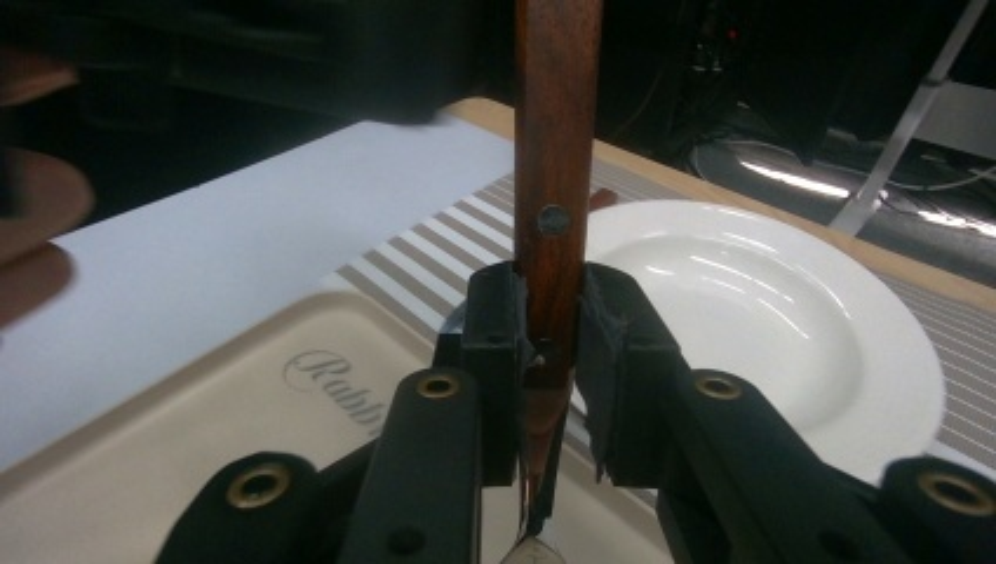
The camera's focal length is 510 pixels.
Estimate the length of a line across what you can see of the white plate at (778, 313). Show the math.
Physical size: about 20.6 cm
Opposite edges: (620, 205), (936, 429)
Size in the image = sqrt((936 - 620)^2 + (429 - 205)^2) = 387 px
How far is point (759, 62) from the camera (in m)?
1.802
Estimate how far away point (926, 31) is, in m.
1.388
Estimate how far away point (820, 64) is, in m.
1.476
